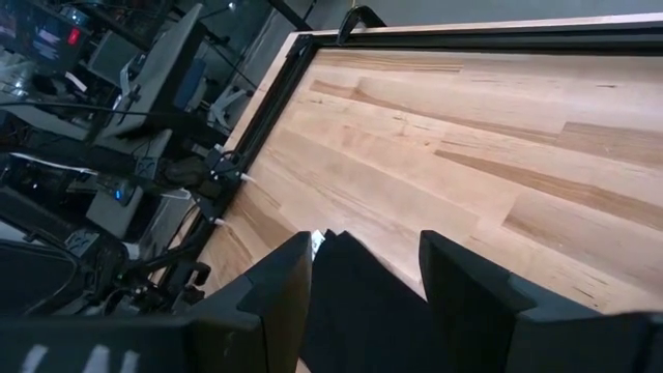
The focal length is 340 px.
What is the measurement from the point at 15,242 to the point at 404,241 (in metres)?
3.735

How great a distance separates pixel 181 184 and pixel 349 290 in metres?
0.417

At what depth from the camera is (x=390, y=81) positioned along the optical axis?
0.519m

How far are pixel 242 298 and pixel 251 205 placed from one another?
61.2cm

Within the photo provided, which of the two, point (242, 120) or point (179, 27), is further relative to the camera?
point (179, 27)

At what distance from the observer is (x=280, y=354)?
71mm

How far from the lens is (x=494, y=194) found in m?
0.334

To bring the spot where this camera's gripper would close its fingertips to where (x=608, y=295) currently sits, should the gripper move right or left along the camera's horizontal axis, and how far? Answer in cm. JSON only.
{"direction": "right", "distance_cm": 18.8}

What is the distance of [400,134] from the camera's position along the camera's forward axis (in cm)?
45.7

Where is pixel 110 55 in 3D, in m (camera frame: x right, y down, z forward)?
(-1.453, -0.841, 2.139)

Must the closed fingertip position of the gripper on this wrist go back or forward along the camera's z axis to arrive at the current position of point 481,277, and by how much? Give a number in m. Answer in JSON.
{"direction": "back", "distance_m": 0.037}

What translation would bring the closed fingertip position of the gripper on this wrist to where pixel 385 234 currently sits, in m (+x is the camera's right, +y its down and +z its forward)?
(0.047, 0.039, 0.297)

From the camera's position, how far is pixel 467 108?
0.398 meters

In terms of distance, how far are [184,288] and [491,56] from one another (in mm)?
548

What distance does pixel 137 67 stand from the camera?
1504 mm

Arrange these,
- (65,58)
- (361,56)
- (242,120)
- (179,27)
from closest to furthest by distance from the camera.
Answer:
(361,56), (242,120), (65,58), (179,27)

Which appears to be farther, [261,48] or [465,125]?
[261,48]

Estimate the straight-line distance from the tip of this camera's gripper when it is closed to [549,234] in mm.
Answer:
248

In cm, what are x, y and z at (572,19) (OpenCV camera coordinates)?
(23.9, -17.1, 34.1)

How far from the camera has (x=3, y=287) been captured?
2.585 m

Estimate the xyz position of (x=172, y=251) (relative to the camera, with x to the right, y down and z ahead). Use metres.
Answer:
(-0.348, 0.135, 0.708)

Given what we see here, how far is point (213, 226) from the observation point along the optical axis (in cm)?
72.7

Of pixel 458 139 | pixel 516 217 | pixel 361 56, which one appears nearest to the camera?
pixel 516 217

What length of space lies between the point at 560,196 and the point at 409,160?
0.176m

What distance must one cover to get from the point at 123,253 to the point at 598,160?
62.3 cm

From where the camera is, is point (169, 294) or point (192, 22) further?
point (192, 22)

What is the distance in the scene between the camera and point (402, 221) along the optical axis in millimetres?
398
